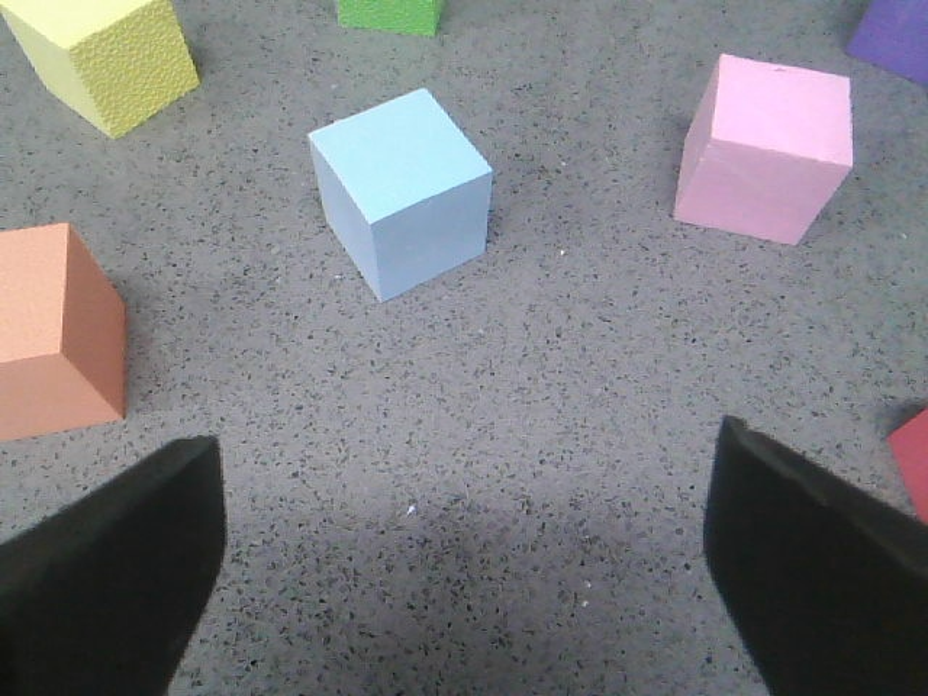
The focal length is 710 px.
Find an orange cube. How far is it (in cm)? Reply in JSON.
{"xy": [63, 312], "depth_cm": 26.2}
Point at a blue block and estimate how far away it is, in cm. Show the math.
Position in the image: (403, 180)
Opposite edges: (368, 110), (446, 270)
Apparent size = √((446 - 368)² + (270 - 110)²) = 178 px
Physical size ≈ 8.2 cm
Distance = focal length · physical size / apparent size = 710 · 8.2 / 178 = 32.7 cm
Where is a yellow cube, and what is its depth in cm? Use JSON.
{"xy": [110, 57], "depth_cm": 35.8}
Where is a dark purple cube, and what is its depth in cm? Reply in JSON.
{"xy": [891, 39], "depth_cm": 42.3}
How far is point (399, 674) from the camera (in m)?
0.258
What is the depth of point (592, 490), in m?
0.295
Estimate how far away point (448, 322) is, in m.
0.335
